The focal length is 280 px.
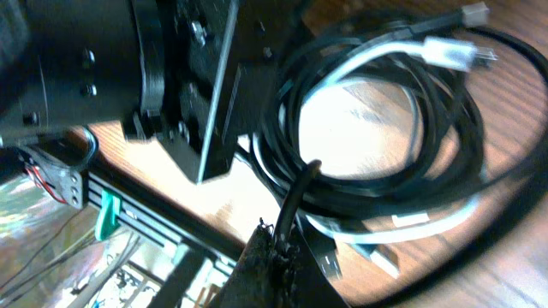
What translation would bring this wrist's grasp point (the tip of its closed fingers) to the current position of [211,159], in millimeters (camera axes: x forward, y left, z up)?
(0, 20, 33)

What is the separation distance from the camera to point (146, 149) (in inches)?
11.22

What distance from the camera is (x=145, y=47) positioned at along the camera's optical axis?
82mm

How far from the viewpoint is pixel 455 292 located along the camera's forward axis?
0.245 metres

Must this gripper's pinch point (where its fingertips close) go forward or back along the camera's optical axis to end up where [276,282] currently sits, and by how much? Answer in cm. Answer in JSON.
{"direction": "back", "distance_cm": 2.9}

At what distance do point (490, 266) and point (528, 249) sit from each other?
0.030 metres

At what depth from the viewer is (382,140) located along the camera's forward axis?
199mm

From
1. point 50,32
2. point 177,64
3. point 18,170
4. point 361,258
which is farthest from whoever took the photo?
point 18,170

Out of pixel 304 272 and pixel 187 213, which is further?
pixel 187 213

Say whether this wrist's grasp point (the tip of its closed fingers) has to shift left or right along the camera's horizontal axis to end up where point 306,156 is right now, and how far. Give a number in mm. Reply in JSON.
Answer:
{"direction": "right", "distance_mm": 29}

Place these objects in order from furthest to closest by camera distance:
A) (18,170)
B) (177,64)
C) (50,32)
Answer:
(18,170) → (177,64) → (50,32)

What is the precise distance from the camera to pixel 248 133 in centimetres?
9.7

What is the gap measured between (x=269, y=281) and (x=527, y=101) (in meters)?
0.186

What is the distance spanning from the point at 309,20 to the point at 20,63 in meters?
0.153

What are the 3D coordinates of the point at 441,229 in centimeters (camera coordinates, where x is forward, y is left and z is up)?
(21.6, -13.3, -6.0)

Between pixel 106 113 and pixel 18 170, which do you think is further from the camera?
pixel 18 170

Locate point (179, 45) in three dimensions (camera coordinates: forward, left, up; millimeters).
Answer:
(89, 30, 34)

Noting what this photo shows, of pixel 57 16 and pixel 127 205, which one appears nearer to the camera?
pixel 57 16

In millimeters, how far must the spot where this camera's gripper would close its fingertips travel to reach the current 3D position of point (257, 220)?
192

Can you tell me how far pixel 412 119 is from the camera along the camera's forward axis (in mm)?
185

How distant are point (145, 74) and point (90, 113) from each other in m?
0.019

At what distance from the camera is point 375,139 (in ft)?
0.658

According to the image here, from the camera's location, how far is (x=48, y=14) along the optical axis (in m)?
0.066

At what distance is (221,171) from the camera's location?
101 millimetres

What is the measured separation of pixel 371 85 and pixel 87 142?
30.4 cm

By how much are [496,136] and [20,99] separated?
0.229 m

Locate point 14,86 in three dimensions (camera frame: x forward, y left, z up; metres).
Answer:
(0.065, 0.061, 0.016)
